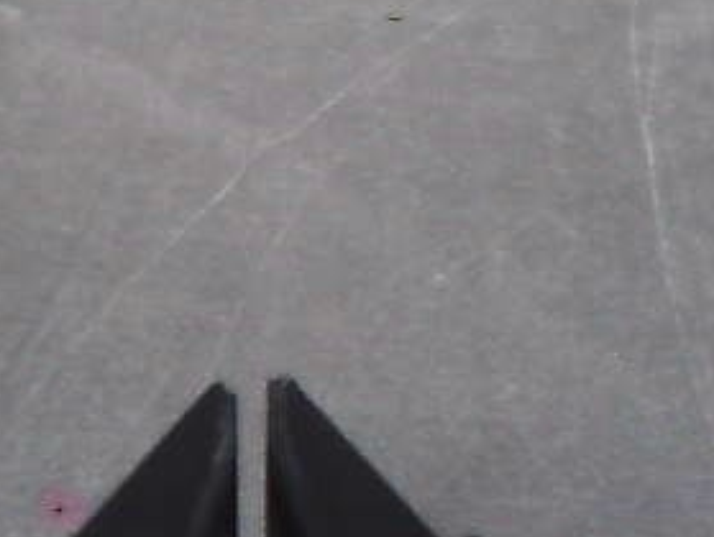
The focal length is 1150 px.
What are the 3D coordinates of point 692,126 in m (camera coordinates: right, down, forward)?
(0.115, -0.049, 0.407)

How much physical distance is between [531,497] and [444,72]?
18.9 centimetres

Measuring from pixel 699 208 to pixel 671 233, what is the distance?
1.8 cm

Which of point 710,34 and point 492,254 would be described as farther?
point 710,34

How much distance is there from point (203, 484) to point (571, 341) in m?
0.23

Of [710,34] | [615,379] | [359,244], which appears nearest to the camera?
[615,379]

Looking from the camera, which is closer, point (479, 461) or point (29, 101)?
point (479, 461)

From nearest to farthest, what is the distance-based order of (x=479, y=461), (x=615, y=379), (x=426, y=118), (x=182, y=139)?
(x=479, y=461) < (x=615, y=379) < (x=182, y=139) < (x=426, y=118)

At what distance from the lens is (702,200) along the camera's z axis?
1.224ft

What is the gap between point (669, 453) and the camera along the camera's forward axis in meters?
0.29

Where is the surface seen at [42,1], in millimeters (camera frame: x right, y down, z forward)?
(-120, -102, 426)

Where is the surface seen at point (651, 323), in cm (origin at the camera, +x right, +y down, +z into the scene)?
(7.9, 1.4, 32.5)

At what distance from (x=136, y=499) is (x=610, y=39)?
0.39m

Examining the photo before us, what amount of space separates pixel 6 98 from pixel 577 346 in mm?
198

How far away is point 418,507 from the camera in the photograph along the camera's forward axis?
0.876 feet

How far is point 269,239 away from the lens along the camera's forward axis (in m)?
0.33

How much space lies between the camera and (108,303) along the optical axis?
0.995 ft

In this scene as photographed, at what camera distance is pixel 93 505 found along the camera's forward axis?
25.5 centimetres

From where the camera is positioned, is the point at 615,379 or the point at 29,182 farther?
the point at 29,182

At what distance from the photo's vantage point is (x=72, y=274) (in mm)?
310

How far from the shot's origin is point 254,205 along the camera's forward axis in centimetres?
34.3

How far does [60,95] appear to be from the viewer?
37.7cm

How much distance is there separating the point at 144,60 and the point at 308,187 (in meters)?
0.09
